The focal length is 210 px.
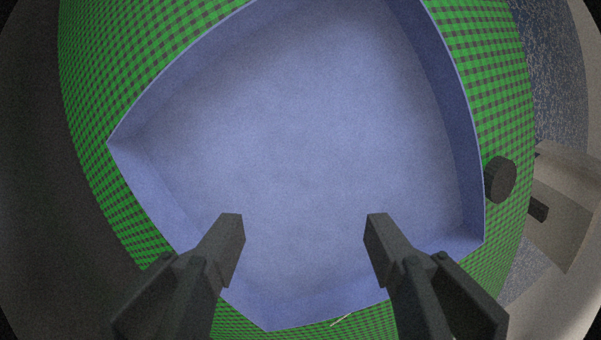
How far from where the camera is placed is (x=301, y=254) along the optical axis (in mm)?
206

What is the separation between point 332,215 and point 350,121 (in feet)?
0.29

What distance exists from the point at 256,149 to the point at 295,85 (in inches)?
2.46

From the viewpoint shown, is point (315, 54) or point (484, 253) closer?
point (315, 54)

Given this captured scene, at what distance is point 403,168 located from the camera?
170 millimetres

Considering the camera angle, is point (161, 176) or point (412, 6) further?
point (161, 176)

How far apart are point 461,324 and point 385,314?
279 millimetres

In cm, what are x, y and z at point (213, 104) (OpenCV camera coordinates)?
(-7.5, -5.6, 16.0)

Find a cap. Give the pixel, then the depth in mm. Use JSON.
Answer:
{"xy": [499, 178], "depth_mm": 151}

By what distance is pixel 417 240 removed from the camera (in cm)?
19.6

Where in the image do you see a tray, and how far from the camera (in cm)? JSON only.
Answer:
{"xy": [308, 149], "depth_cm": 16.9}

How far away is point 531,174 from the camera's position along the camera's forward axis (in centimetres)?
16.5

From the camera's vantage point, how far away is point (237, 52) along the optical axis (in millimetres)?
145

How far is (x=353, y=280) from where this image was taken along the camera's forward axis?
0.22 metres

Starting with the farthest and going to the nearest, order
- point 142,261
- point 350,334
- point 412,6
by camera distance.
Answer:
point 350,334 > point 142,261 > point 412,6

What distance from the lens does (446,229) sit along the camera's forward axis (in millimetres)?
191

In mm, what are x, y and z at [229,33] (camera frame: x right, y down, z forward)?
(-51, -99, 120)

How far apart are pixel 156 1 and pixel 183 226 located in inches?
9.74

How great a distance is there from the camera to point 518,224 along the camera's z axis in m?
0.19
